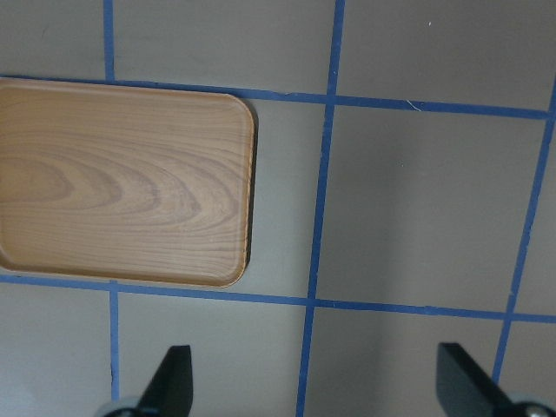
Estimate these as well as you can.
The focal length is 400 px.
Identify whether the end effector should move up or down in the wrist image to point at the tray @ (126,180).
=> Head up to aim at the tray @ (126,180).
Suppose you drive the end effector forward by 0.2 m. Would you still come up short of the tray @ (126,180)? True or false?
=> True.
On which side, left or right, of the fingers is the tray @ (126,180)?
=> The answer is left.
